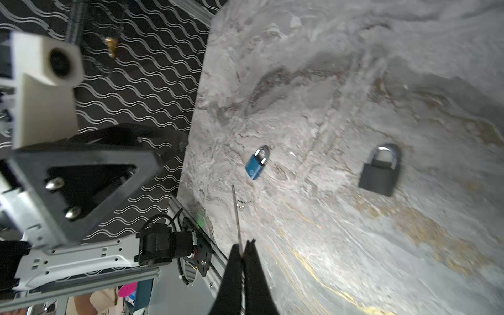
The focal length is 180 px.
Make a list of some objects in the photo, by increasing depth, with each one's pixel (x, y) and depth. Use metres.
1. black padlock: [381, 177]; 0.190 m
2. blue padlock: [257, 162]; 0.348 m
3. pink object: [126, 290]; 0.735 m

